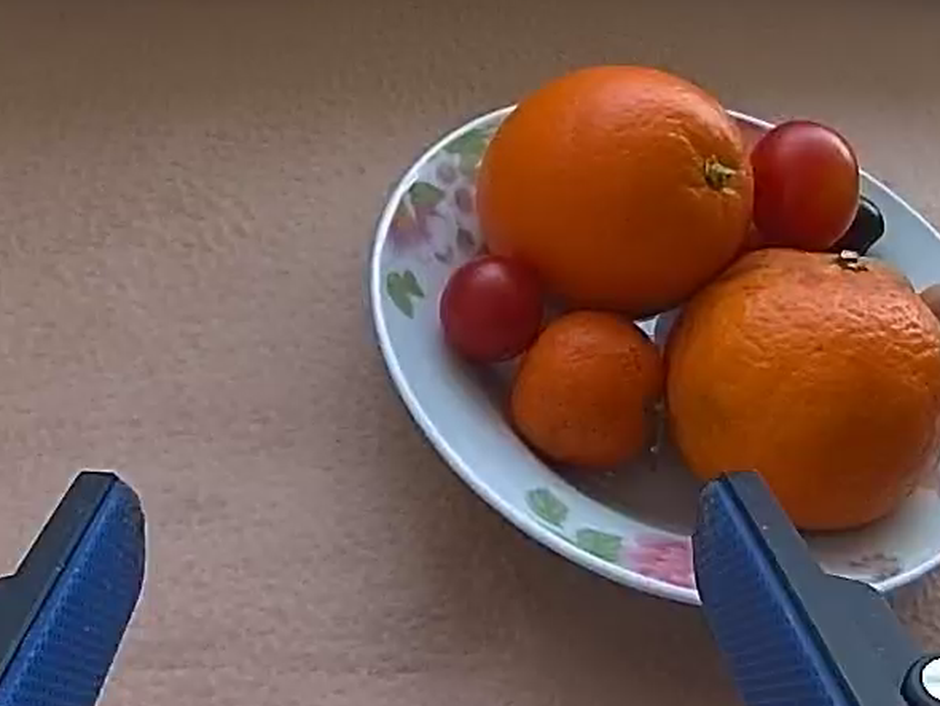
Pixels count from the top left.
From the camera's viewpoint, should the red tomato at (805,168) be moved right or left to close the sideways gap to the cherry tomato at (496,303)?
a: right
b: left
b
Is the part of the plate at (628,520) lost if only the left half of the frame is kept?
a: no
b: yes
b
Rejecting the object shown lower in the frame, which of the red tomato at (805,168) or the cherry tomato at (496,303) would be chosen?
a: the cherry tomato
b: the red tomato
b
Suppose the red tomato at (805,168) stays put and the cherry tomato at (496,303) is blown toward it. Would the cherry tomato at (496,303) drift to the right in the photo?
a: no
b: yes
b
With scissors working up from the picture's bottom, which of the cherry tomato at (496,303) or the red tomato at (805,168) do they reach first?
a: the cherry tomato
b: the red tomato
a
